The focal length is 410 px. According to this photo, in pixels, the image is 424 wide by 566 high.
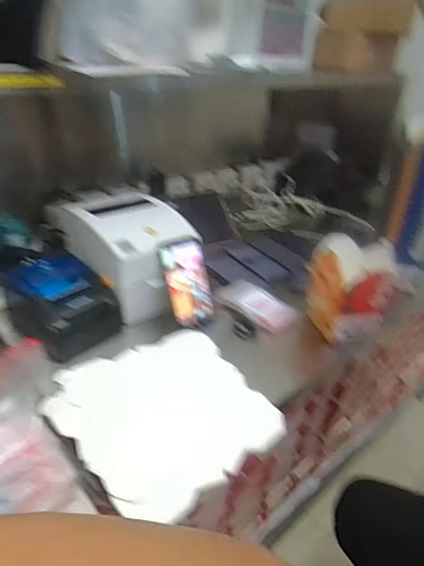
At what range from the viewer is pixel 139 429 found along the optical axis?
0.550 m

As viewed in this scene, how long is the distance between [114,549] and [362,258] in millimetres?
642

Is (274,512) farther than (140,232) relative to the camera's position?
Yes

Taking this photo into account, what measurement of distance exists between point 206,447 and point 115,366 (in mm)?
205

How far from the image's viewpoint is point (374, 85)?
4.280 ft

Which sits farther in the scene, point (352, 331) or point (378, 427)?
point (378, 427)

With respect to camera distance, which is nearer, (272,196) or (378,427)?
(272,196)

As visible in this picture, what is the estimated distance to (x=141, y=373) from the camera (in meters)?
0.632

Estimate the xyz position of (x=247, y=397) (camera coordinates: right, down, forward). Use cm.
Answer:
(5.2, 16.5, 58.8)

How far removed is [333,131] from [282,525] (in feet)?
4.164

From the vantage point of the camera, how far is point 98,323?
0.672 metres

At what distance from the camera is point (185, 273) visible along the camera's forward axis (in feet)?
2.368

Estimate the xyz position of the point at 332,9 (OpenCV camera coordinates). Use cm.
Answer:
(38.6, -87.6, 130.7)

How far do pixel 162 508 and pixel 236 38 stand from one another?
4.133 feet

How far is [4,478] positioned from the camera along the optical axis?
0.436 m

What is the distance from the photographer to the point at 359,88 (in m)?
1.342

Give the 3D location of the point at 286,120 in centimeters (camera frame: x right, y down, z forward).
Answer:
(28.3, -61.8, 155.6)

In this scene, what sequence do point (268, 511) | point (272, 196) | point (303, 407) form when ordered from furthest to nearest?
1. point (272, 196)
2. point (268, 511)
3. point (303, 407)

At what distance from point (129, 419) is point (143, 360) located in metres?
0.113

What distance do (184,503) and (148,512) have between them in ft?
0.135

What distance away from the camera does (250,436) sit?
533 mm

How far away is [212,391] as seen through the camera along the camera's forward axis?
0.604 metres

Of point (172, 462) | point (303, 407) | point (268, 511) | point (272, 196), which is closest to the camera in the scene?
point (172, 462)
